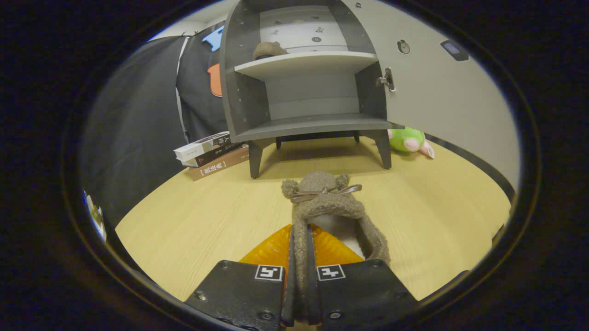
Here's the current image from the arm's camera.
Work out how far the wooden table at 193,220 is from the camera's viewpoint. (in centimeters)

22.5 centimetres

Work out how far the shoe cabinet at 308,88 is from the camera's viewpoint. (in centimeters)

44.1 centimetres

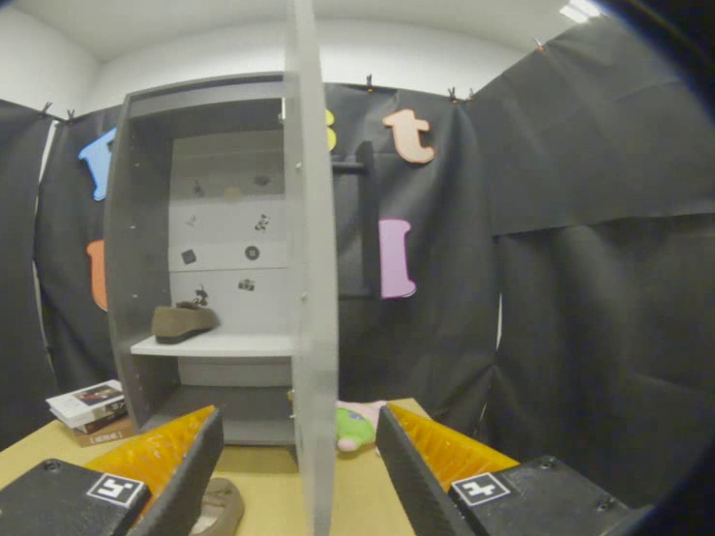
Work out how far the table at 267,533 is from the camera's viewpoint. (in centimeters)

31.7 centimetres

Work out how far the spot at pixel 228,402 is from the camera's viewpoint. (in centimeters)

62.0 centimetres

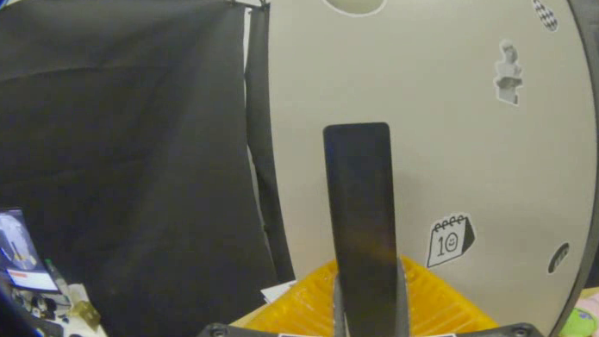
Work out how far the spot at pixel 205,265 is from the camera's viewpoint. (in centimeters)

106.0 centimetres

Work out how far the spot at pixel 252,183 is from the camera's viewpoint. (in centimeters)

122.3 centimetres

